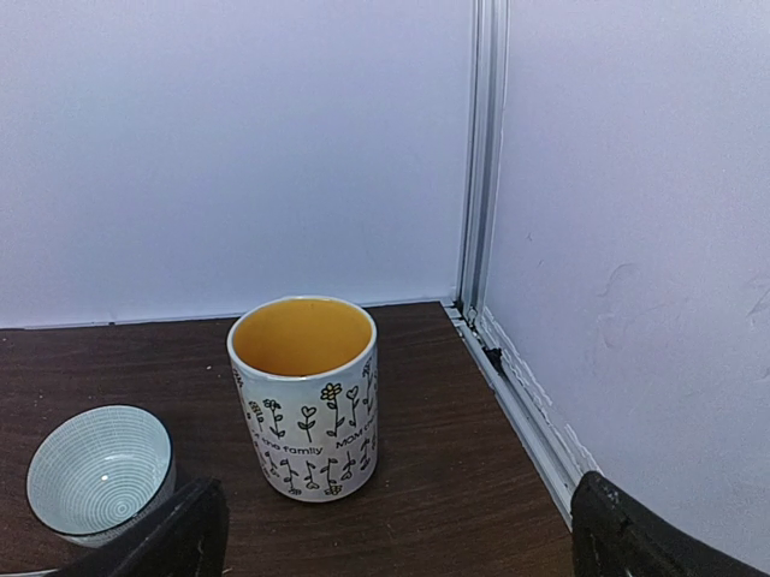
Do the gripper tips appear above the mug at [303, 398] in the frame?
No.
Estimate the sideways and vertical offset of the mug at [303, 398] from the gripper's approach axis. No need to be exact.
Move 5 centimeters left and 5 centimeters down.
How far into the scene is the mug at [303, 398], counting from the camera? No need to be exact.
20 centimeters.
